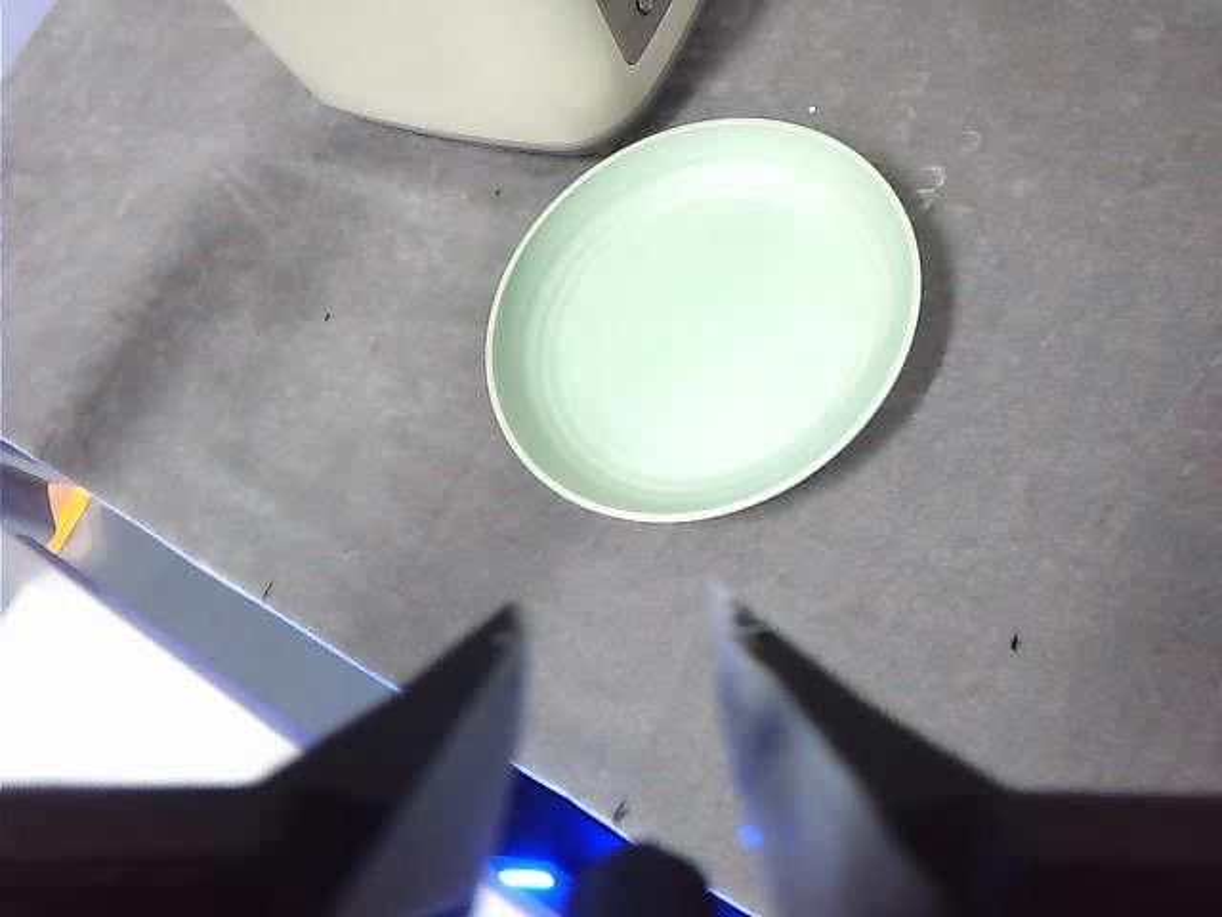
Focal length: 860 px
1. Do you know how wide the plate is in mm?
197mm
